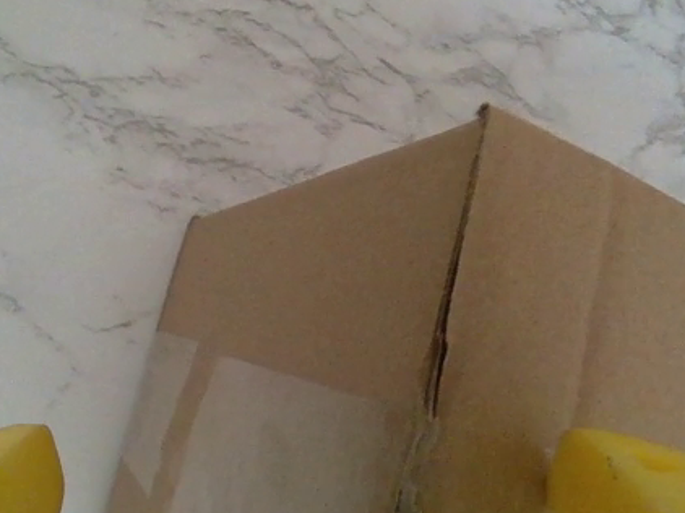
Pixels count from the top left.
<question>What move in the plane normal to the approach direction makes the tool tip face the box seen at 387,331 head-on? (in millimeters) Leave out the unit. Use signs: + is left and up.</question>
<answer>-13, 11</answer>
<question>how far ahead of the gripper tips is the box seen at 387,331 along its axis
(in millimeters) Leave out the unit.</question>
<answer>19</answer>
